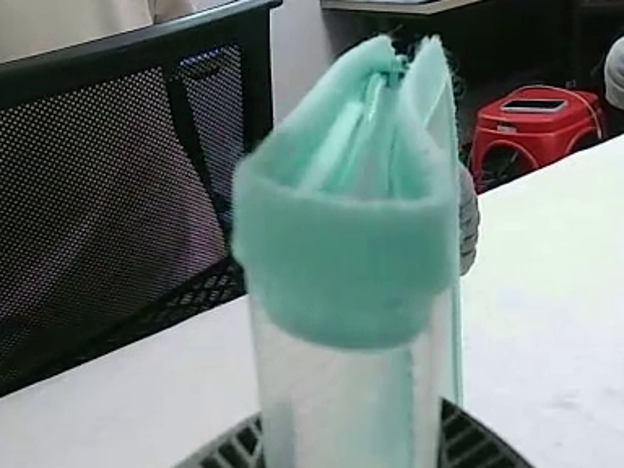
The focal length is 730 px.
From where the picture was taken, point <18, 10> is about 0.733 m away.
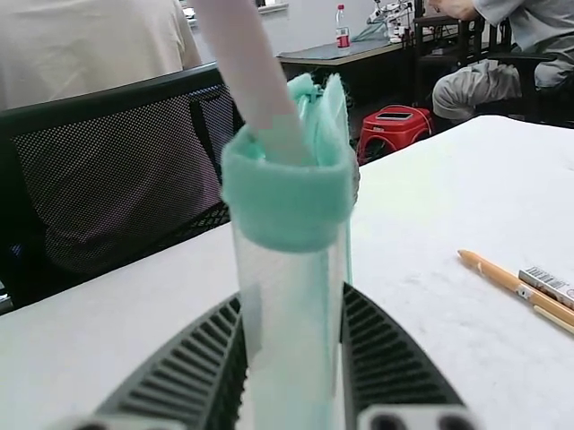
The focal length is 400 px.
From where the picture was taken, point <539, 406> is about 0.258 m away.
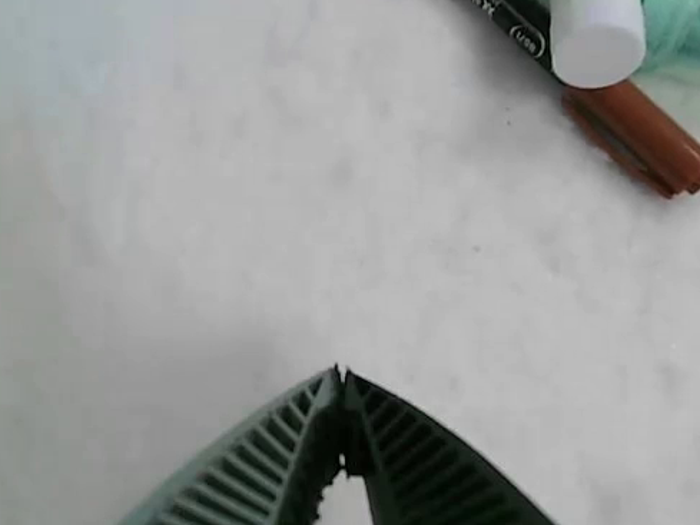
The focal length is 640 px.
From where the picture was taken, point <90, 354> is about 0.168 m away.
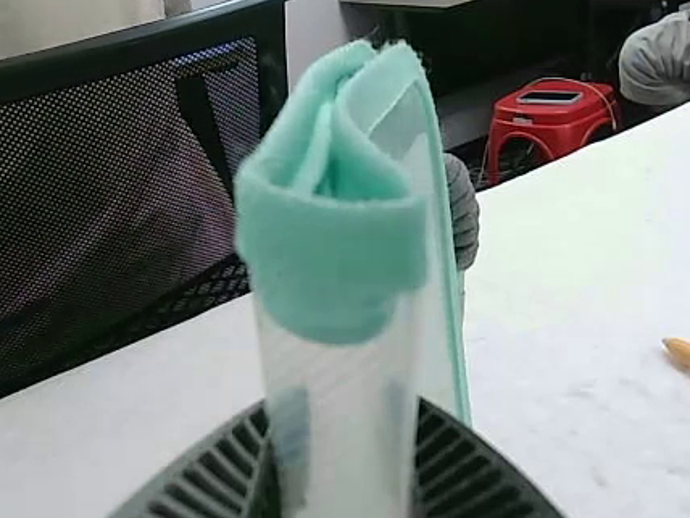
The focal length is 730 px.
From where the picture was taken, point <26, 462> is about 0.407 m away.
